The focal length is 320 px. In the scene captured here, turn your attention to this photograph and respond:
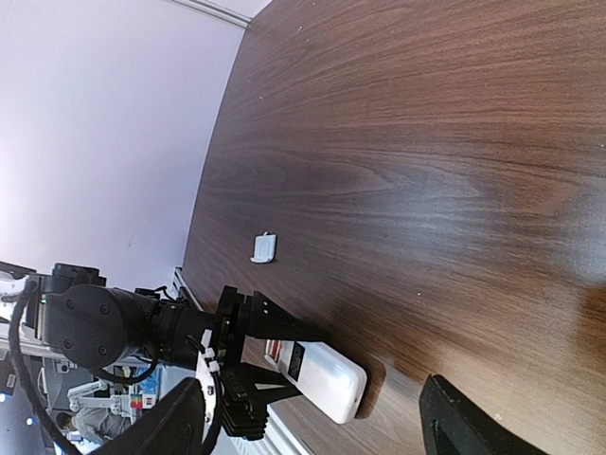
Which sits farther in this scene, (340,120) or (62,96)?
(62,96)

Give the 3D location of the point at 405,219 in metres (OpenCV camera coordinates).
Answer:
(0.075, -0.005, 0.238)

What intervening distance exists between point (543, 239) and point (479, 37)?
16.2cm

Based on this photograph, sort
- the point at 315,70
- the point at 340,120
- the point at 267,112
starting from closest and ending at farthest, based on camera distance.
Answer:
the point at 340,120 → the point at 315,70 → the point at 267,112

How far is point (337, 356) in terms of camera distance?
253mm

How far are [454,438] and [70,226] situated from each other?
2.822ft

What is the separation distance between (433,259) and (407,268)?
2.3 centimetres

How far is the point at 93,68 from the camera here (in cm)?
62.0

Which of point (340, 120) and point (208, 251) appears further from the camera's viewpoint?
point (208, 251)

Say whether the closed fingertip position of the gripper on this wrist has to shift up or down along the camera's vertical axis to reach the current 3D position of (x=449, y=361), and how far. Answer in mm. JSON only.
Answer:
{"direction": "down", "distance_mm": 35}

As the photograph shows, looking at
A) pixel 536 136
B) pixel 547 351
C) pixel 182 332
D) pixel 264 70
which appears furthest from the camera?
pixel 264 70

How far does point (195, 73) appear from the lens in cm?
77.0

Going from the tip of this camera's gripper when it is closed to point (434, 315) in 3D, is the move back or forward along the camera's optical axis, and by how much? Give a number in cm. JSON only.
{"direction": "forward", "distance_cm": 11.0}

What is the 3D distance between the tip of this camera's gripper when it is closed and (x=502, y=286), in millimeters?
138

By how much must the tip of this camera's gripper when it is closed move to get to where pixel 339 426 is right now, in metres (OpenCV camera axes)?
(0.027, 0.125, 0.157)

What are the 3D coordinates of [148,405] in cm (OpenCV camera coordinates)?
(-54.3, 61.2, 88.5)

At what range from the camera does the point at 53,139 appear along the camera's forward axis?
59.7 centimetres

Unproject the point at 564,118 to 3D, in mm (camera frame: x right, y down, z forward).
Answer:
(155, -64, 143)

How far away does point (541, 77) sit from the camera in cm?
15.6

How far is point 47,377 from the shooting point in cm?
66.6

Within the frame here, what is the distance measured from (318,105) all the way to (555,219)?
0.296 m

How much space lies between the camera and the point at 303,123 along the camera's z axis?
0.391 meters

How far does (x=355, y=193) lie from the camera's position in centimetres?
29.1

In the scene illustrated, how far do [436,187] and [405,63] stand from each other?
0.127 meters

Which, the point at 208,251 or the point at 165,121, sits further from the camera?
the point at 165,121

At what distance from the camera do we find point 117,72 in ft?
2.158

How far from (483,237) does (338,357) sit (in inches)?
5.90
